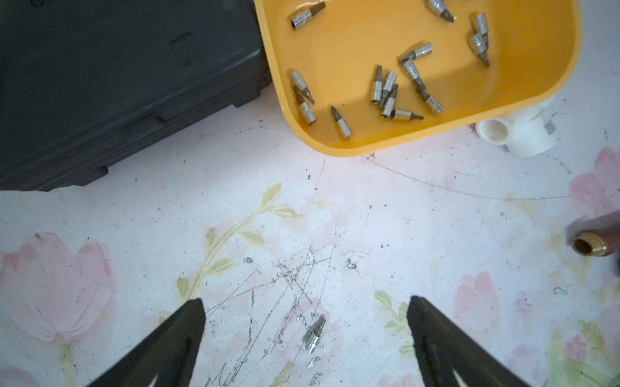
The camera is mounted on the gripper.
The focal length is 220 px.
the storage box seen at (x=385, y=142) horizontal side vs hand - right
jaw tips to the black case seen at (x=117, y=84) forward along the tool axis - 104 mm
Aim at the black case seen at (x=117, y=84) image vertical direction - up
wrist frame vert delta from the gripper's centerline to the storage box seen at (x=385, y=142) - up 43 mm
